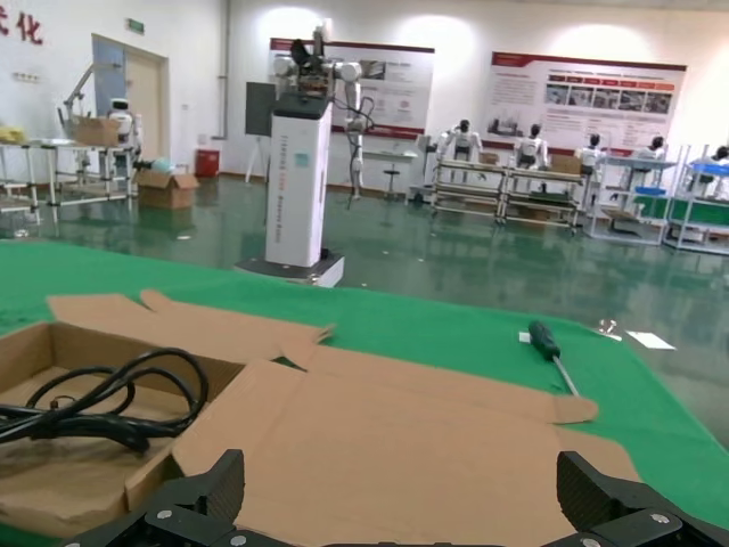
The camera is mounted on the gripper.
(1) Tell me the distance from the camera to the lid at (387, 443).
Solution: It's about 0.35 m away.
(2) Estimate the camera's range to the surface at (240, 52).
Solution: About 6.63 m.
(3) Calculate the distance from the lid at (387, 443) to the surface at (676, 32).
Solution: Approximately 7.47 m.
